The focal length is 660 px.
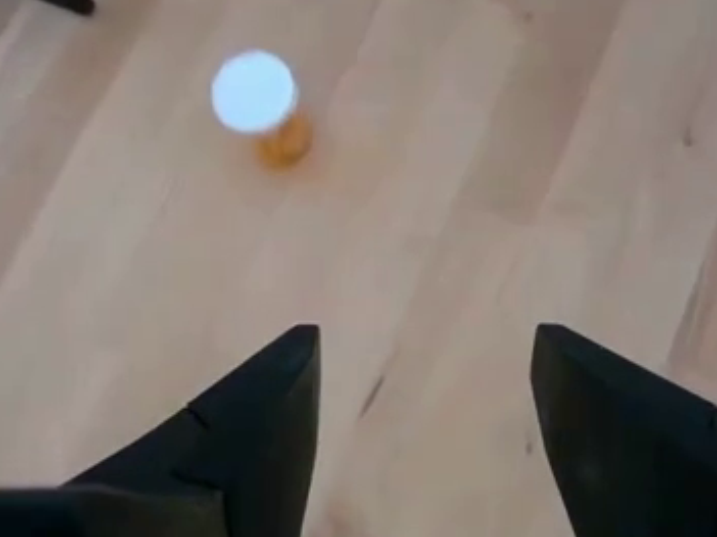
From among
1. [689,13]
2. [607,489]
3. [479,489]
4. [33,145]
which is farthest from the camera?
[33,145]

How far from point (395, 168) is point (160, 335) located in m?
0.17

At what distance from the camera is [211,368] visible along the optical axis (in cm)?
38.6

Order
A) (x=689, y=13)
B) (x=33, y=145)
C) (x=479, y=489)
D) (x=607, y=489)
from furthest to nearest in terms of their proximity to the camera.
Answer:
(x=33, y=145)
(x=689, y=13)
(x=479, y=489)
(x=607, y=489)

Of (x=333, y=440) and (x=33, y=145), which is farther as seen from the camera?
(x=33, y=145)

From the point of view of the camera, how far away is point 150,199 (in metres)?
0.41

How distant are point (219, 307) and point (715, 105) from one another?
1.039 ft

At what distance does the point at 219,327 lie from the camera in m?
0.39

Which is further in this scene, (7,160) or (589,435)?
(7,160)

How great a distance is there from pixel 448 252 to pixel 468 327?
0.04 metres

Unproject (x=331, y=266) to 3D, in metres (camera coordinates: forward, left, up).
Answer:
(0.390, 0.016, 0.001)

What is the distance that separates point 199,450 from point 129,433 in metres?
0.35

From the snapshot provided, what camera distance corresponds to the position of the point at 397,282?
0.38 meters

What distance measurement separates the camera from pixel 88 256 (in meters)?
0.41

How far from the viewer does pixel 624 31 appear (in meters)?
0.40

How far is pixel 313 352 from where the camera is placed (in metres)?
0.10

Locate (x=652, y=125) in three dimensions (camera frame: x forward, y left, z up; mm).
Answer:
(385, -174, 85)

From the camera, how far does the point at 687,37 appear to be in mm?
393

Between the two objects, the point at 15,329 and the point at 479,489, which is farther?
the point at 15,329

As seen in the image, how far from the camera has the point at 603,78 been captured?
394 mm

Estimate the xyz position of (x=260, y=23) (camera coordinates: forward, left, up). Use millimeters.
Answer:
(427, 64, 161)

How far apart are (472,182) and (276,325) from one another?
143 mm

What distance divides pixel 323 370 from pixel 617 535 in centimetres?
30.8
